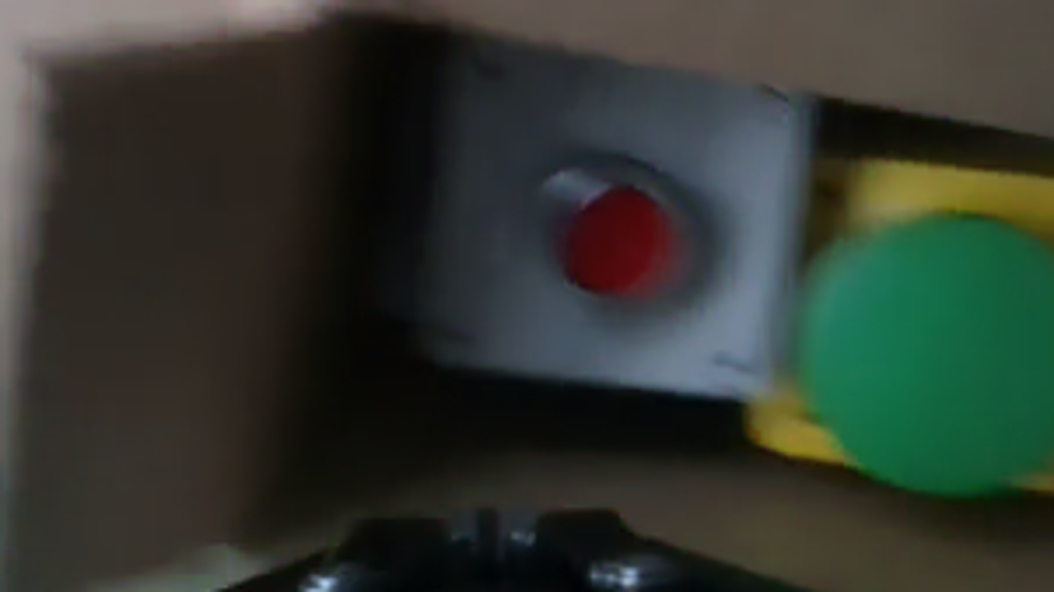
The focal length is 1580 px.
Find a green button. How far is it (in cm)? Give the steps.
Position in the image: (947, 327)
Endpoints: (952, 218), (952, 495)
Size in pixels = 495 - 218 = 277 px
True size ≈ 5.5 cm
Depth = focal length × true size / size in pixels = 1580 × 5.5 / 277 = 31.4 cm
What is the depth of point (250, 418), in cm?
29.9
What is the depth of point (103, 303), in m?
0.248
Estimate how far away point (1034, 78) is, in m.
0.231
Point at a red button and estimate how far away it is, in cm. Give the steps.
Position in the image: (621, 239)
Endpoints: (562, 241), (677, 241)
Size in pixels = 677 - 562 = 115 px
True size ≈ 2.2 cm
Depth = focal length × true size / size in pixels = 1580 × 2.2 / 115 = 30.2 cm
